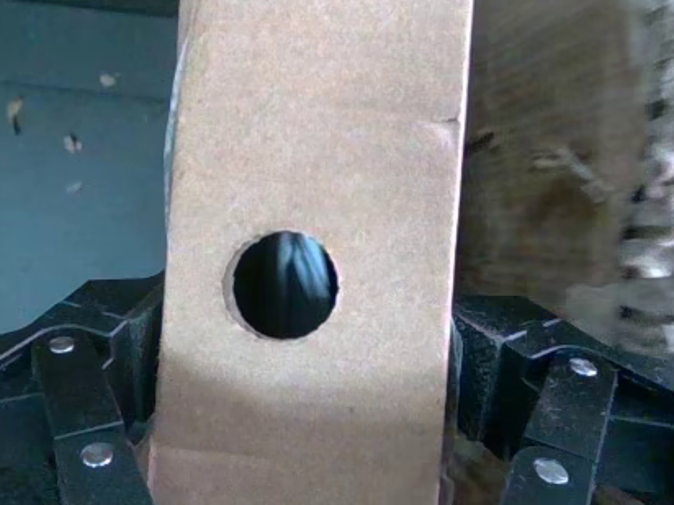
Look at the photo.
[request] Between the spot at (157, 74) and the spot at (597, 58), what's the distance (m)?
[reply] It comes to 0.224 meters.
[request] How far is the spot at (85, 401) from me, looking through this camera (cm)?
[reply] Somewhere near 9.5 centimeters.
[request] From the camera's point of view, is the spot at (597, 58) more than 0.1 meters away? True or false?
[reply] True.
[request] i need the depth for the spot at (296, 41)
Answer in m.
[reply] The spot at (296, 41) sits about 0.123 meters away.
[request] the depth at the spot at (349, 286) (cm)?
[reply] 12.5 centimeters.
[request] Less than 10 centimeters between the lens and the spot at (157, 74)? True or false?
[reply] False.
